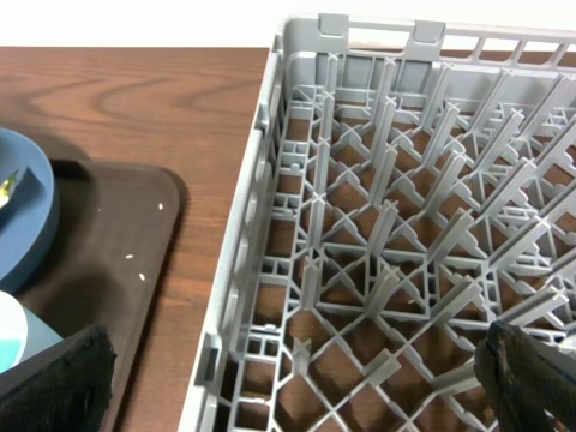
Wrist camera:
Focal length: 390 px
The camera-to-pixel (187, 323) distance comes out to 330mm.
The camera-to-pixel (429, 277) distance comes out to 330mm.
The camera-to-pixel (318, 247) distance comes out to 347mm.
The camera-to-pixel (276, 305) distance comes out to 333mm.
